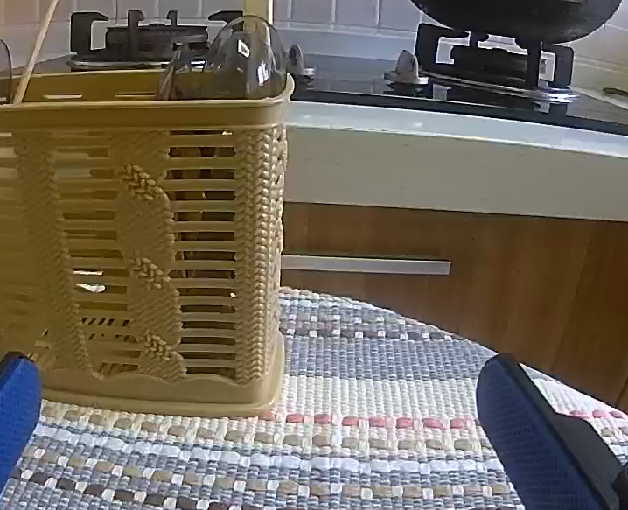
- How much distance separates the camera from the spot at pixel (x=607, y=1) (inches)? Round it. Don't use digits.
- Twenty inches.
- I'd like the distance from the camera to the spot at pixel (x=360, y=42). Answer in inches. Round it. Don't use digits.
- Thirty-three inches.
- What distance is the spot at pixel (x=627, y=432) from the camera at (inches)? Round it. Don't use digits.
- Nine inches.
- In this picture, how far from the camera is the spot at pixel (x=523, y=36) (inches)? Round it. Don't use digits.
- Twenty-one inches.
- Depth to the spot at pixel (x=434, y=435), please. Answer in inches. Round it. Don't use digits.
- Nine inches.
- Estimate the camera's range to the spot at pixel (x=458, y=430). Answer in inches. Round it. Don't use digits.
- Nine inches.
